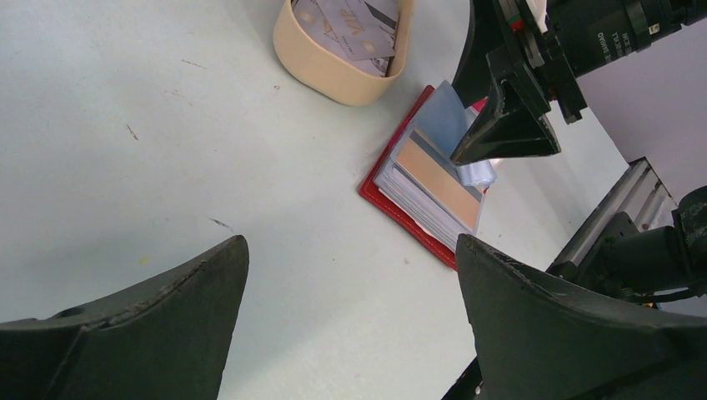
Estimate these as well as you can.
For pixel (x=423, y=377) versus pixel (x=127, y=293), closer to the camera is pixel (x=127, y=293).
The distance from the camera to pixel (x=147, y=260) comes out to 18 cm.
In this image, the depth of pixel (x=380, y=317) is roughly 24 cm.
Looking through the camera, pixel (x=83, y=27) is about 21 cm away.
Of pixel (x=461, y=371) and pixel (x=512, y=97), the camera is closer to pixel (x=512, y=97).
Straight-line distance, pixel (x=512, y=97) to pixel (x=83, y=27): 26 cm.
